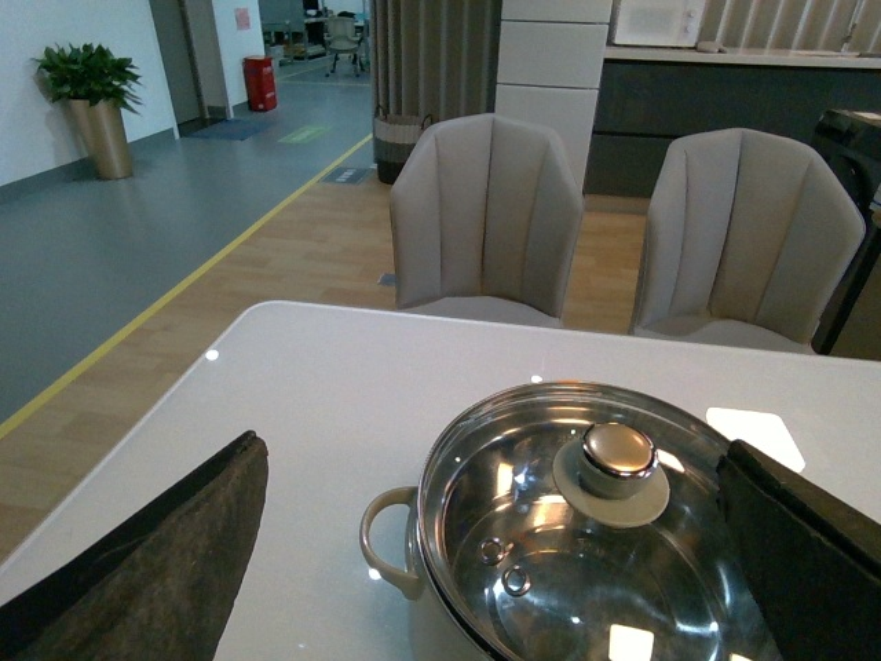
Input: Does the pot at pixel [505, 572] appear on the right-hand side relative to the gripper? Return a boolean.
Output: true
Input: Approach-axis distance from fingertips to the pot at pixel [505, 572], please. (Unit: inches)
Output: 7.0 inches
Input: image from the wrist: is it up or down to get on the pot at pixel [505, 572]
Output: down
